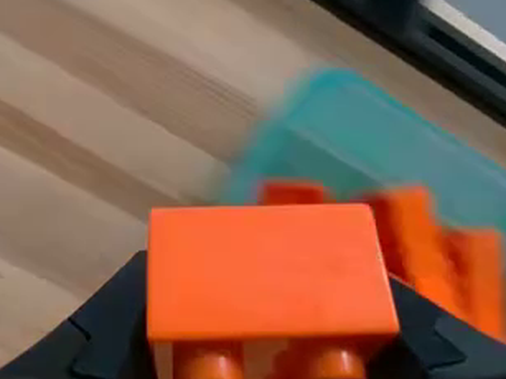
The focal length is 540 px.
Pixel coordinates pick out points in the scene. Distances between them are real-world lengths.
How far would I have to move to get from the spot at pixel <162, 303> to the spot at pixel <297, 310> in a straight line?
1.8 cm.

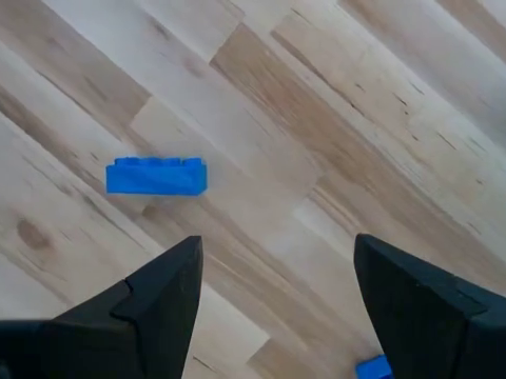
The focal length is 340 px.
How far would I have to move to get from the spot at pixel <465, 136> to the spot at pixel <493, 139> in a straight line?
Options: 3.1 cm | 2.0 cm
2.0 cm

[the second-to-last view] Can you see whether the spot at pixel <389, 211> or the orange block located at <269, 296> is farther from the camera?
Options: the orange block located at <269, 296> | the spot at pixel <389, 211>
the spot at pixel <389, 211>

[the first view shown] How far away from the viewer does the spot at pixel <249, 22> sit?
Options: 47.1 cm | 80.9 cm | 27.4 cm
27.4 cm

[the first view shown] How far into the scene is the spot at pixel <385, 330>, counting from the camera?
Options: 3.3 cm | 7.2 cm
7.2 cm

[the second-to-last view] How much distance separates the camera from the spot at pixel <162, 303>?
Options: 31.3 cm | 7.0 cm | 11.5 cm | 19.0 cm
7.0 cm

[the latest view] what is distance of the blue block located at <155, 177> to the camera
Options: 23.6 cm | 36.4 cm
23.6 cm

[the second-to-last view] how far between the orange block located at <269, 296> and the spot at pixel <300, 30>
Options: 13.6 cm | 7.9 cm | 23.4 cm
23.4 cm

